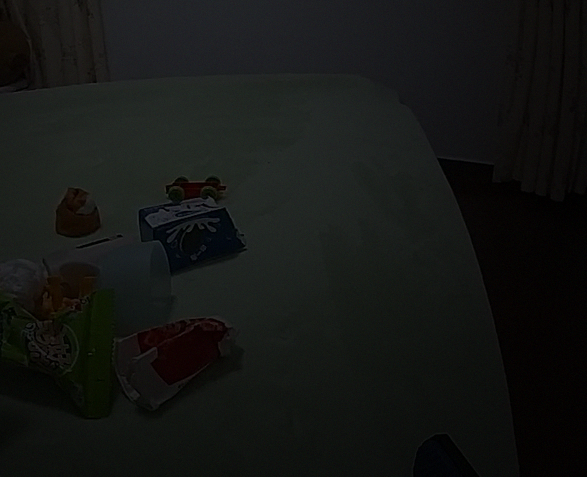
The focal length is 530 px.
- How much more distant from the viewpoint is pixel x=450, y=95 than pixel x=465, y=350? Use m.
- 1.87 m
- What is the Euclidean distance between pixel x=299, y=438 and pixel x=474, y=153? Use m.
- 2.27 m
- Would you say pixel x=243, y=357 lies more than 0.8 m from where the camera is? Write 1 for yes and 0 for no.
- 0
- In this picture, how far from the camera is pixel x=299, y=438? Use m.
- 0.27 m
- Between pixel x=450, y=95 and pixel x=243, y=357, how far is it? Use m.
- 2.16 m
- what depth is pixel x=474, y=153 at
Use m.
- 2.32 m
